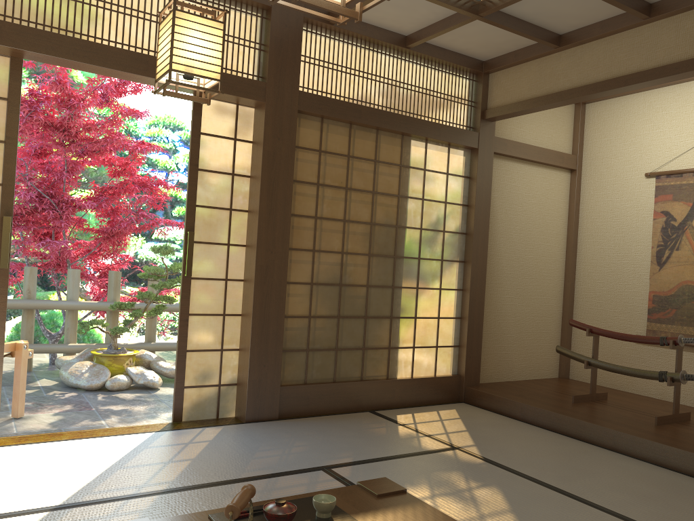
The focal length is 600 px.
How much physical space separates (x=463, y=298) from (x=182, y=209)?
20.8 ft

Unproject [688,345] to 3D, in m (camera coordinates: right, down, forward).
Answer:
(2.86, 0.71, 5.03)

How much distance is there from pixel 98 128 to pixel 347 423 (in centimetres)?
395

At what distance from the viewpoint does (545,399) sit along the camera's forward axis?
194 inches

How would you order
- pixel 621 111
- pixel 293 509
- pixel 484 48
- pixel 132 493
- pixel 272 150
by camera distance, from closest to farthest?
pixel 293 509
pixel 132 493
pixel 272 150
pixel 484 48
pixel 621 111

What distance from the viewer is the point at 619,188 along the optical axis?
5.68 m

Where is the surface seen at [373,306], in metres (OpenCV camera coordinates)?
(0.21, 0.37, 4.83)

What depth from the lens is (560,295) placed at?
19.8 ft

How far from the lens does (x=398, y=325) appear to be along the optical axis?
16.3ft

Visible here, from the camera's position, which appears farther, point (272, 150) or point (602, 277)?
point (602, 277)

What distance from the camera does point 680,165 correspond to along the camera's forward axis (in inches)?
205

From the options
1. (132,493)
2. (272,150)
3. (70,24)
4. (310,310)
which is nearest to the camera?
(132,493)

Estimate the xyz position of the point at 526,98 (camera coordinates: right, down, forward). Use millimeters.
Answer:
(1479, -1335, 4941)

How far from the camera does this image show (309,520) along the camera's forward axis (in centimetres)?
183

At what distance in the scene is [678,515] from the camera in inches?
117

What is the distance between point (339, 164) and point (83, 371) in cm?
297

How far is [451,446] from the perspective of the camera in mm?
3900

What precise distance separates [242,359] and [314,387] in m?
0.61

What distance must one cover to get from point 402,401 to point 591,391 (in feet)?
5.13

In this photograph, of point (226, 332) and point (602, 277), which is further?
point (602, 277)

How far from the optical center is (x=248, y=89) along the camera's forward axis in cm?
411

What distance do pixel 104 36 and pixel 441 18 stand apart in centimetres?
235
